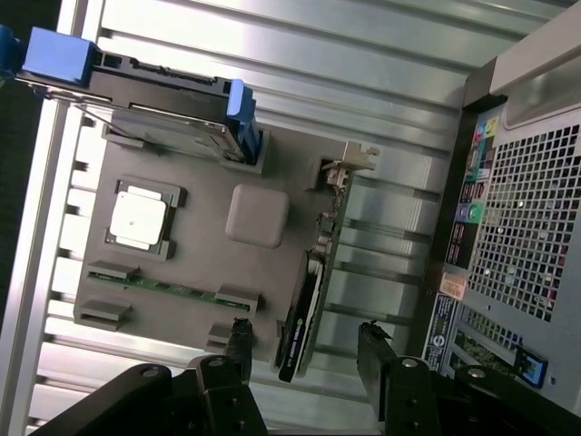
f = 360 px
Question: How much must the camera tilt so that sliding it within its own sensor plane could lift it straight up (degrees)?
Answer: 87

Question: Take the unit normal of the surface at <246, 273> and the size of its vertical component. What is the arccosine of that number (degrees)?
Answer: 1

